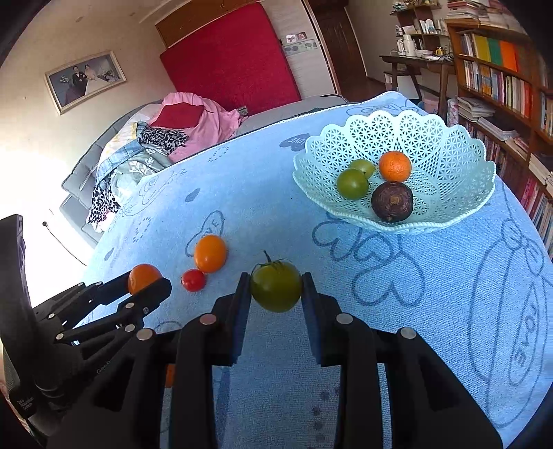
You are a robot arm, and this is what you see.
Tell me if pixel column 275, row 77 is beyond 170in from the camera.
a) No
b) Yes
a)
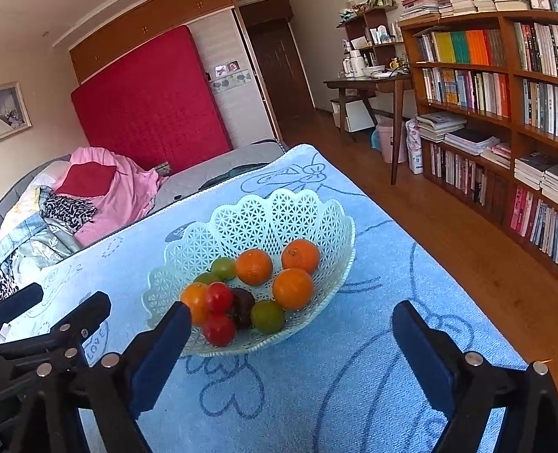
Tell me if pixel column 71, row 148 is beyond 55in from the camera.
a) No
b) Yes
b)
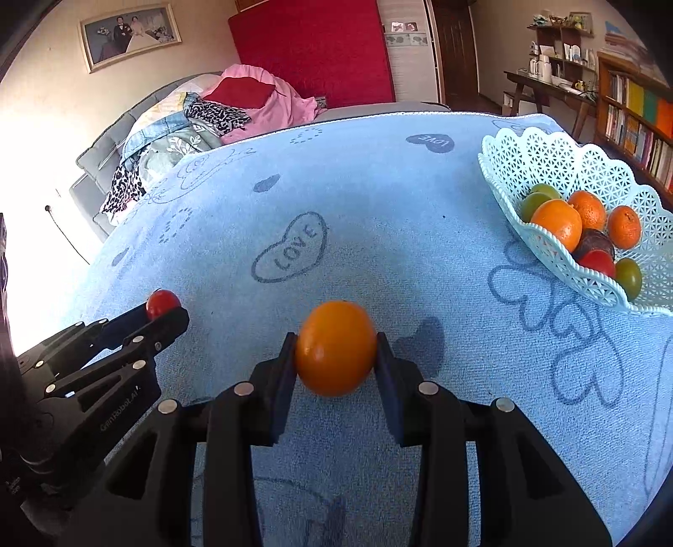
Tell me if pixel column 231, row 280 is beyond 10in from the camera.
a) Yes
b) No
b)
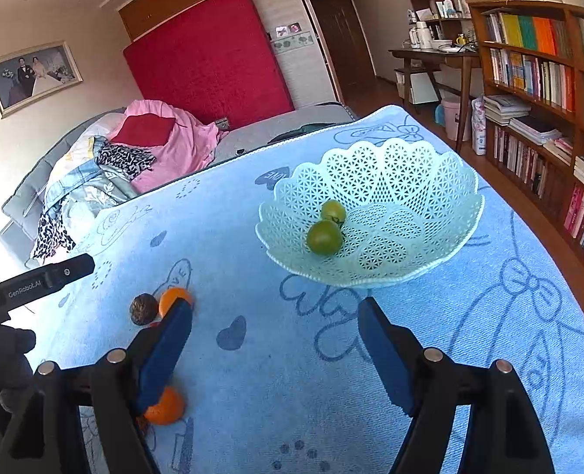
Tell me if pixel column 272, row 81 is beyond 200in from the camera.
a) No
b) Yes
a)
